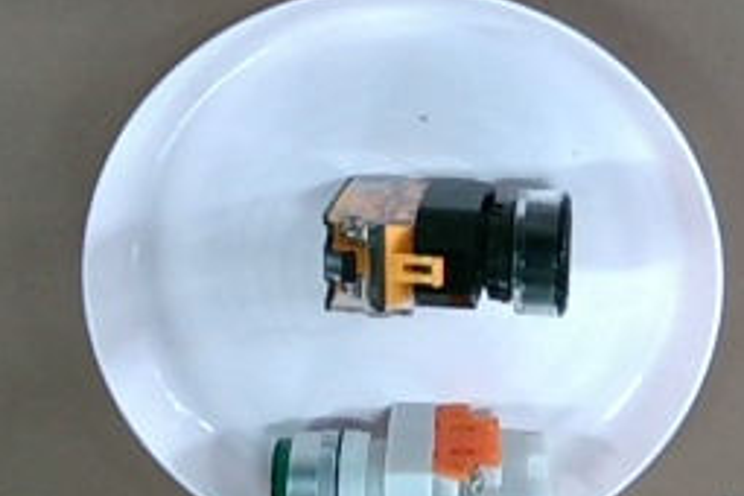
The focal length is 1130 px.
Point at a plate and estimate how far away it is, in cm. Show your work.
Location: (179, 167)
Edges: (83, 275), (725, 275)
Span in the image = 725 - 83 = 642 px
Actual span: about 18.6 cm
Distance from the camera = focal length * actual span / span in the image = 1130 * 18.6 / 642 = 32.7 cm
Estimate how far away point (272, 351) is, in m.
0.35
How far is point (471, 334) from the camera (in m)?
0.35
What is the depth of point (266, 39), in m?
0.32
